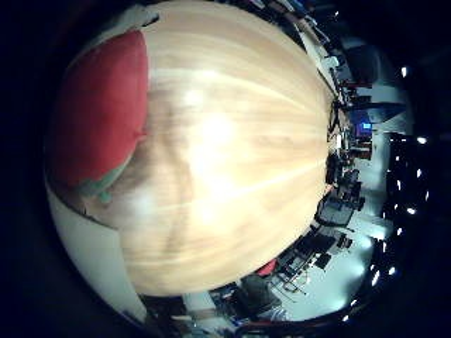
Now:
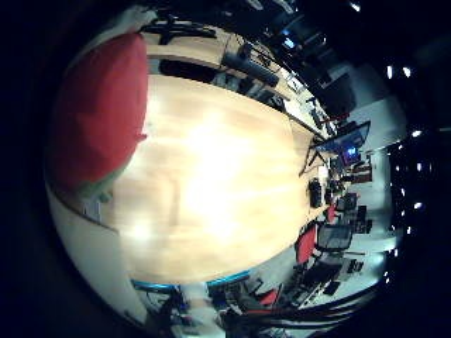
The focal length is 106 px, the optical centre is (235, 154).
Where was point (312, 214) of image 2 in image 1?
[325, 190]
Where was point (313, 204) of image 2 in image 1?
[327, 180]
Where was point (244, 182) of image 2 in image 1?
[268, 160]
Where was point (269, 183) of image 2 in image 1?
[302, 159]
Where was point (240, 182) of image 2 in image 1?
[260, 161]
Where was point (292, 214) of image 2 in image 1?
[315, 198]
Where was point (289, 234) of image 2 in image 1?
[307, 221]
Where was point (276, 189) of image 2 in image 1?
[308, 167]
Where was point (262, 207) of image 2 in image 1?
[289, 198]
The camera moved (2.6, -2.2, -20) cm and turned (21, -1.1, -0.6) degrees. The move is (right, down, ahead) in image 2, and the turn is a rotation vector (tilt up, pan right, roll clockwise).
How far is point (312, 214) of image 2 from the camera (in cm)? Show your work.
Same point in image 1: (325, 190)
Lens distortion: too large to triangulate
Depth by eye ≈ 60.2 cm
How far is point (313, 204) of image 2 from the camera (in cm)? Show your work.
Same point in image 1: (327, 180)
Lens distortion: too large to triangulate
Depth by eye ≈ 57.6 cm
